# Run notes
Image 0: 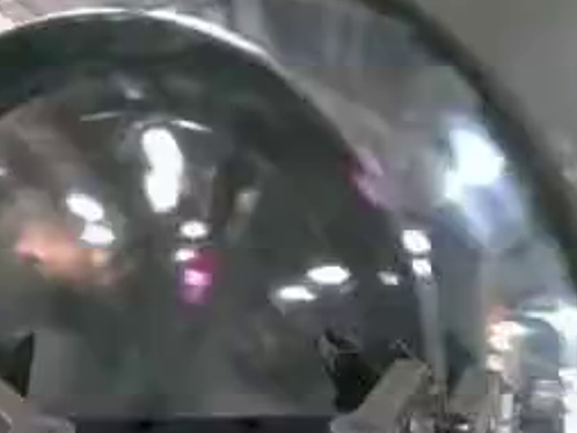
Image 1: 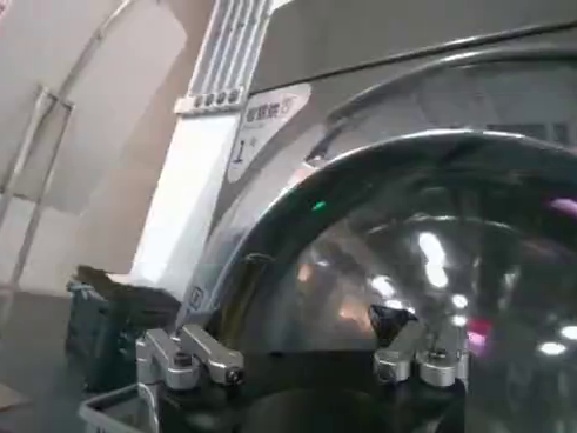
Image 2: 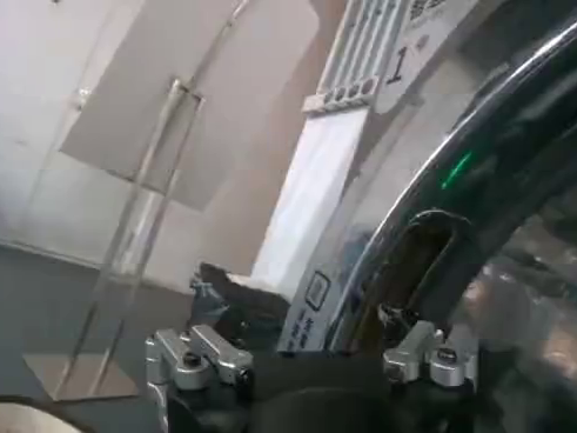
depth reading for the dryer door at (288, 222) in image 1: 377 millimeters.
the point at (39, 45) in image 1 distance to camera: 1159 millimeters.
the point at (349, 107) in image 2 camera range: 1706 millimeters.
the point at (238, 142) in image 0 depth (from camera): 450 millimeters.
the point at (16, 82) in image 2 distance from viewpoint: 2381 millimeters.
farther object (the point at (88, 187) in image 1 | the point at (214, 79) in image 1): The point at (214, 79) in image 1.
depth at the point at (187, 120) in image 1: 1990 millimeters.
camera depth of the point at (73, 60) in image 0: 461 millimeters.
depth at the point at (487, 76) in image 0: 417 millimeters.
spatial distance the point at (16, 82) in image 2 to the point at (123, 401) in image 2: 2144 millimeters.
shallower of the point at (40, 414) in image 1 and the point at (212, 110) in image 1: The point at (40, 414) in image 1.
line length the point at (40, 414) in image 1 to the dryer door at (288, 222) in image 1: 1469 millimeters.
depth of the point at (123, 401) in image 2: 1300 millimeters.
